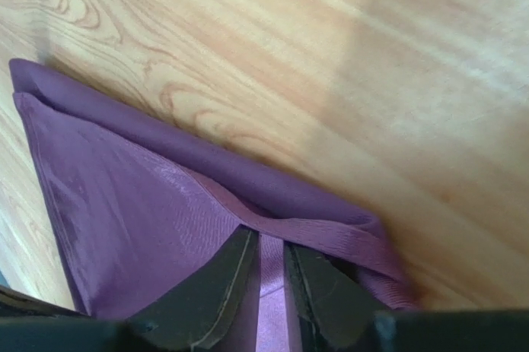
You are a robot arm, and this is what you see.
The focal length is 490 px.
[request] What is the lateral distance, with direction, from the gripper tips to the cloth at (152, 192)?
A) 5.2 cm right B) 5.2 cm left
[reply] B) 5.2 cm left
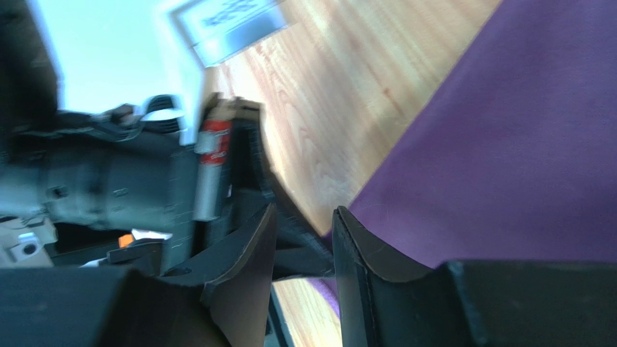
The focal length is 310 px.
[request] What is the lateral distance, with direction, from the gripper tips to the cloth at (491, 187)?
A) 7.5 cm left B) 7.5 cm right
[reply] B) 7.5 cm right
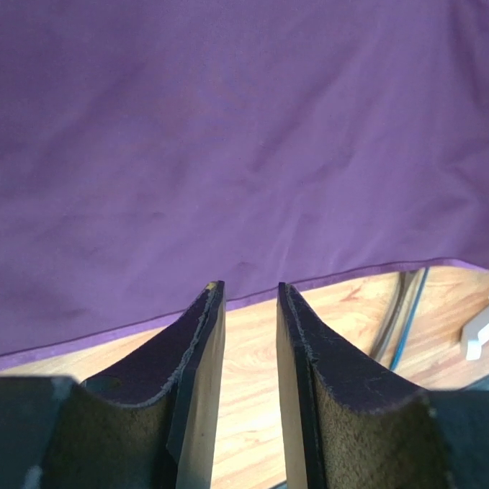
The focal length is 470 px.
[request] What is the lateral distance, with direction, from the gripper tips to the cloth at (164, 131)?
A) 4.3 cm left B) 4.3 cm right
[reply] A) 4.3 cm left
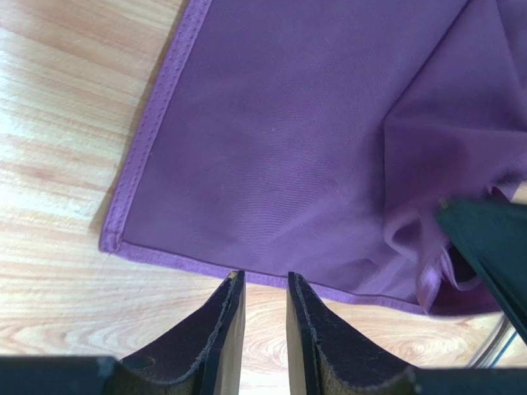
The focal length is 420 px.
[request] What is the lateral distance, with direction, from the gripper tips to the cloth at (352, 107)?
A) 4.4 cm left B) 4.4 cm right
[reply] B) 4.4 cm right
